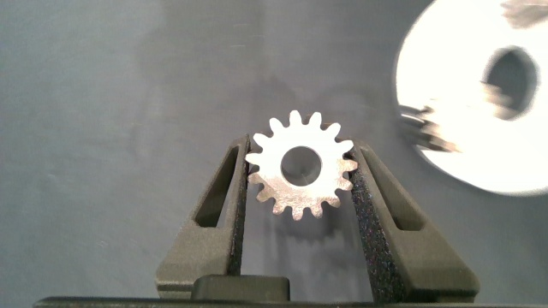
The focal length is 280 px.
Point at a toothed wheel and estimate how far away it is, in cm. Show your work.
Pixel: (300, 135)
Endpoints: (294, 110), (307, 207)
Apparent size = √((307 − 294)² + (207 − 110)²) = 98 px
True size ≈ 3.7 cm
Distance from the camera = focal length × true size ÷ apparent size = 280 × 3.7 ÷ 98 = 10.6 cm
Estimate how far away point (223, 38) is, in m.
0.187
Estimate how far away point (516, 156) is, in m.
0.186
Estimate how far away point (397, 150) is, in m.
0.192
